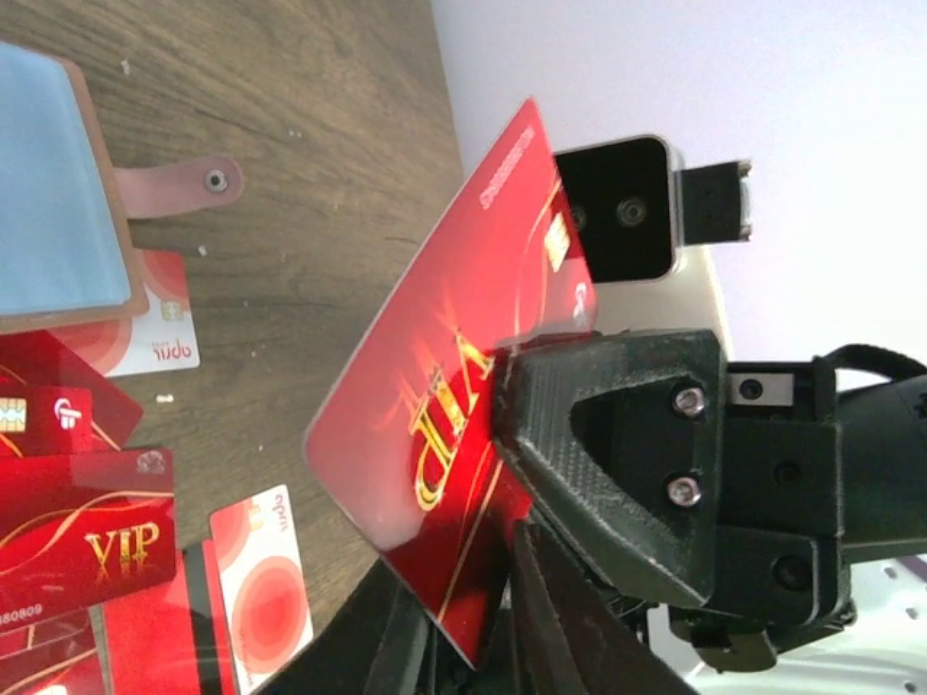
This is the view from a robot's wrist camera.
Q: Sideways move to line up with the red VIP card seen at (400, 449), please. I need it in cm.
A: 0.9 centimetres left
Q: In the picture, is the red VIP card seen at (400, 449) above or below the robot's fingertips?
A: above
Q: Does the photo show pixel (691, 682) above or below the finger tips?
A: below
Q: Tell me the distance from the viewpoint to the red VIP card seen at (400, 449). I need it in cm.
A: 7.0 centimetres
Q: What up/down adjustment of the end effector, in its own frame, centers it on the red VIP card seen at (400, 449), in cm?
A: 3.1 centimetres up
